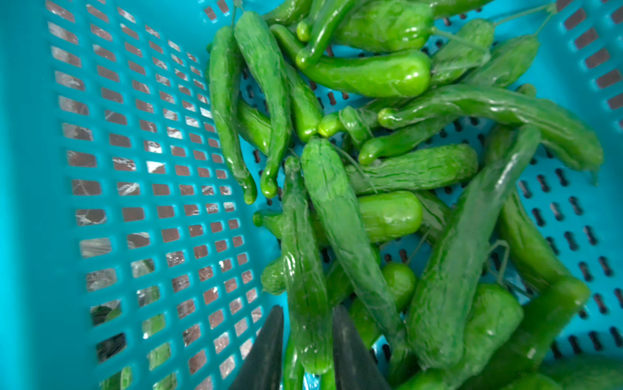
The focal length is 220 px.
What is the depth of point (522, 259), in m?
0.108
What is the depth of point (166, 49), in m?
0.152
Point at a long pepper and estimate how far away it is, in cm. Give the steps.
Location: (303, 253)
Opposite edges: (283, 268), (321, 264)
Apparent span = sqrt((321 - 283)**2 + (268 - 264)**2) = 38 px
Actual span ~ 1.9 cm
Distance = focal length * actual span / apparent span = 220 * 1.9 / 38 = 11.0 cm
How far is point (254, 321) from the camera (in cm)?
14.6
